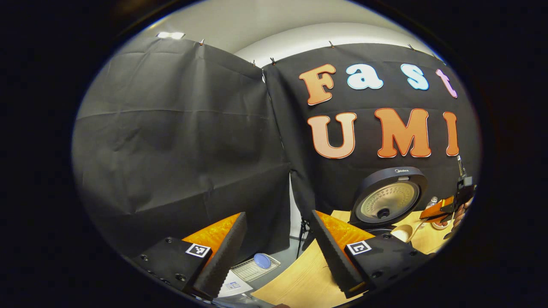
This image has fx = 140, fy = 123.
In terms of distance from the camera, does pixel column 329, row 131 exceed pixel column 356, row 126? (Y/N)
Y
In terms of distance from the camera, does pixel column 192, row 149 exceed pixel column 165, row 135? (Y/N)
Y
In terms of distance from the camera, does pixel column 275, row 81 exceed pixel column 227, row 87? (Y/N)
Y
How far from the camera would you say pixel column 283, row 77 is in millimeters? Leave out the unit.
1010
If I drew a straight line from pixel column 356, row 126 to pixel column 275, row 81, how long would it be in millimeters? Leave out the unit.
818
